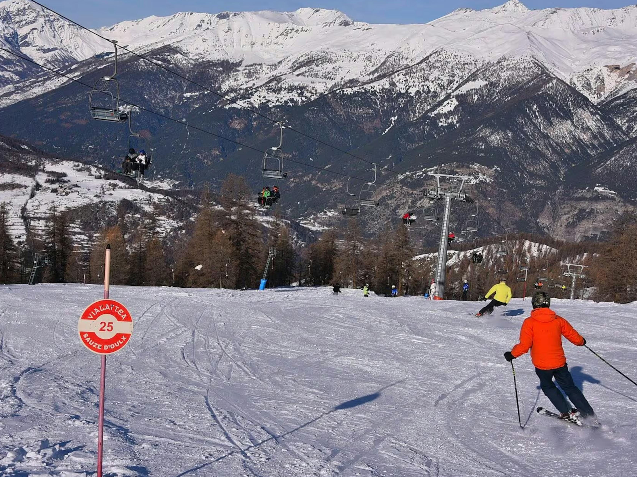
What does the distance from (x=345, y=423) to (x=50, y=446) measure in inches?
161

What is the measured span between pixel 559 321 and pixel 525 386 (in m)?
3.34

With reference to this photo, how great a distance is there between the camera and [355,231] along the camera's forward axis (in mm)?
74348

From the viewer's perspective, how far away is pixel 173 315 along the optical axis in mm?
20217

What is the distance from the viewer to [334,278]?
7559 centimetres

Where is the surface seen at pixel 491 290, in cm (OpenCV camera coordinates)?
(590, 178, 2288)

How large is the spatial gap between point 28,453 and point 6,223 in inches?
2907

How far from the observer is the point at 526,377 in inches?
550

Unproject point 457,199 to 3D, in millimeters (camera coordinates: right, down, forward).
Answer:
(8921, -2503, 43010)

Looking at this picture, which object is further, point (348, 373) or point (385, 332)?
point (385, 332)

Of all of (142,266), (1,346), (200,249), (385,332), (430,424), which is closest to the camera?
(430,424)

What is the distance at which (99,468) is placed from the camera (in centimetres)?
610

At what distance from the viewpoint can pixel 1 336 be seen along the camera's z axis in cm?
1472

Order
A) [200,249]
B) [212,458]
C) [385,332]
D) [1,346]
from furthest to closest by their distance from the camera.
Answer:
1. [200,249]
2. [385,332]
3. [1,346]
4. [212,458]

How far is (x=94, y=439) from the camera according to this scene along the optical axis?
25.7 ft

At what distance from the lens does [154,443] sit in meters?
7.94

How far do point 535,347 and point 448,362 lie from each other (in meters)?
5.31

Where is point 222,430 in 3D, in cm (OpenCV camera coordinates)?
(-126, 253, 881)

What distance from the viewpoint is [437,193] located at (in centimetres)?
4331

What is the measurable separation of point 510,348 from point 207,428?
11.1 m

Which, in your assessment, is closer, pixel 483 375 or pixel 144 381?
pixel 144 381

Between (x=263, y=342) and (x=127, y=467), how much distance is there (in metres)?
9.94

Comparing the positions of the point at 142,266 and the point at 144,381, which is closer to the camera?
the point at 144,381
